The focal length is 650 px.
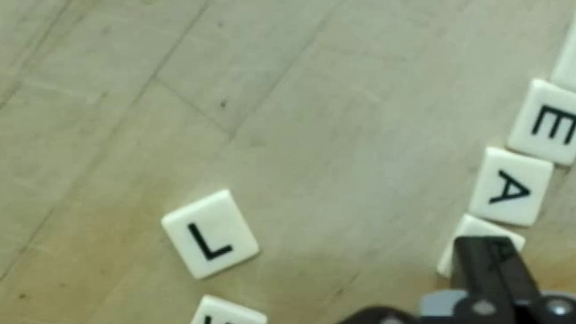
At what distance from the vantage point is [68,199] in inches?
6.70

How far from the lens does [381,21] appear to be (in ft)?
0.521

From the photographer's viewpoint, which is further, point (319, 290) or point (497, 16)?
point (319, 290)

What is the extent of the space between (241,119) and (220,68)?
0.013 metres

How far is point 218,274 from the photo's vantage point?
17.7cm

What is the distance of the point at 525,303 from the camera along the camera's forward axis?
0.126 m

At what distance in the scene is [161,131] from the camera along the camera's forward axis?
0.543 feet

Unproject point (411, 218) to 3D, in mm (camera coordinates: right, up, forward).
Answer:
(33, -15, 174)

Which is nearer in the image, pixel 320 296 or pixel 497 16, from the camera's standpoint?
pixel 497 16

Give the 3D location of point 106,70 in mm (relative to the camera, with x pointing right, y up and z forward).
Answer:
(-42, 21, 161)

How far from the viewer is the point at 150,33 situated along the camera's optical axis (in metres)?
0.159

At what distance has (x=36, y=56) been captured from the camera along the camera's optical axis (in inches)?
6.30

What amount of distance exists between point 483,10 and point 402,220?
0.188 ft

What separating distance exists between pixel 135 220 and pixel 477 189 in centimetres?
9.0

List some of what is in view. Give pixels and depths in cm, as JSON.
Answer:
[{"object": "partly hidden tile", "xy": [474, 228], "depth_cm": 17.5}]

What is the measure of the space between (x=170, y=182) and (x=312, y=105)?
1.60 inches

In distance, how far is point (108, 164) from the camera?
0.168 m
